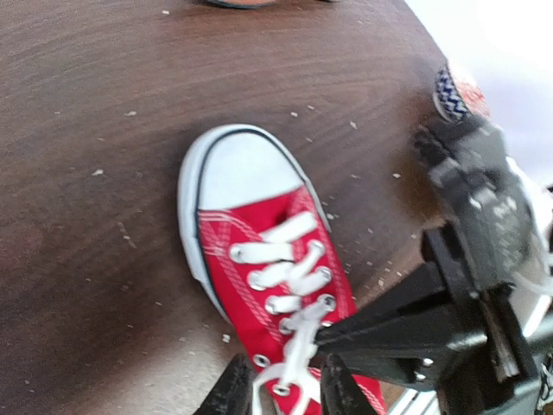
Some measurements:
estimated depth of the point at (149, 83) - 18.2 cm
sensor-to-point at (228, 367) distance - 8.1 cm
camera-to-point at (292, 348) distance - 13.0 cm
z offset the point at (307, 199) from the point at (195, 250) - 2.7 cm
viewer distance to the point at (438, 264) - 12.6 cm
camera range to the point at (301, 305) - 15.7 cm
